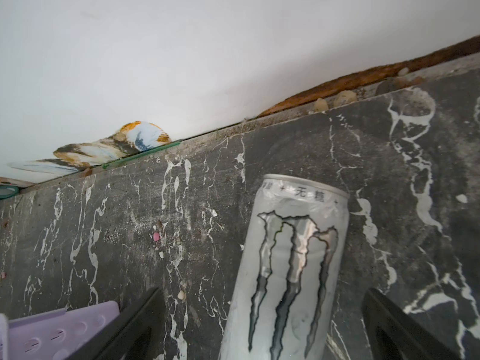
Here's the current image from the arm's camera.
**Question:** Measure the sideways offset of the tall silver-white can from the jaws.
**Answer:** right: 0.009 m

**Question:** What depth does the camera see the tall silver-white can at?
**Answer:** about 0.097 m

